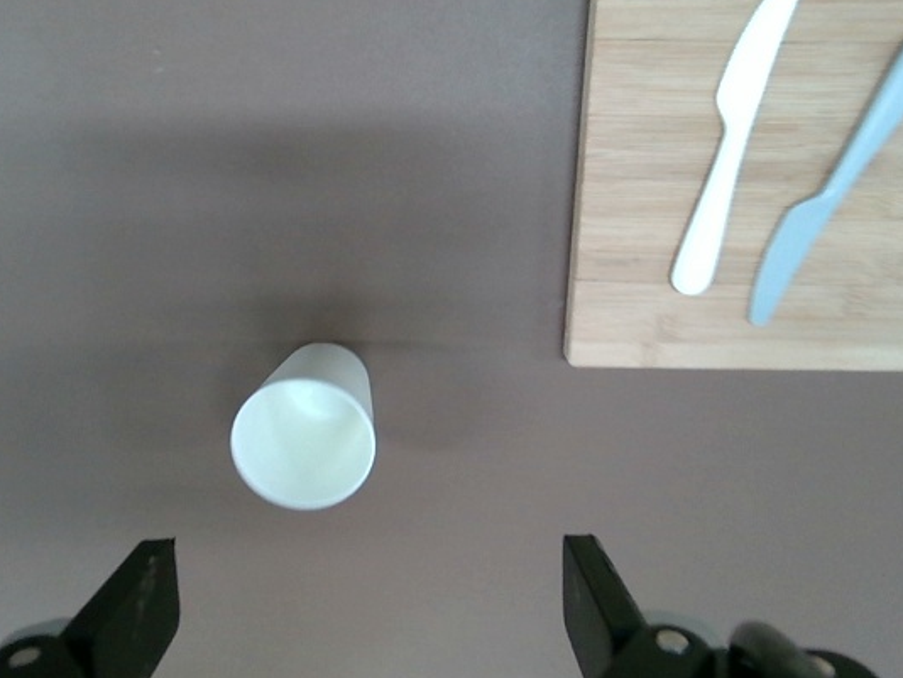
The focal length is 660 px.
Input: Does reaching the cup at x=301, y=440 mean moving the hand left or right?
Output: The answer is left.
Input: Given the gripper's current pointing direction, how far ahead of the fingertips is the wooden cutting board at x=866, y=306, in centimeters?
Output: The wooden cutting board at x=866, y=306 is 22.8 centimeters ahead.
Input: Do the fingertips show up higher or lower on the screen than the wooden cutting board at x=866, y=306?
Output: The fingertips are lower in the image.
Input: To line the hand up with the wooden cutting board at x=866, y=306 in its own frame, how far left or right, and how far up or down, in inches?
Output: The gripper should go 11.2 inches to the right and 1.4 inches up.
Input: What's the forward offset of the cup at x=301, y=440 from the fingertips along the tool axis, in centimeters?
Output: Looks like 21.0 centimeters.
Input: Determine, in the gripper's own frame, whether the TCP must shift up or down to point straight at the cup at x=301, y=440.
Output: For pointing at the cup at x=301, y=440, the required vertical shift in the gripper frame is down.
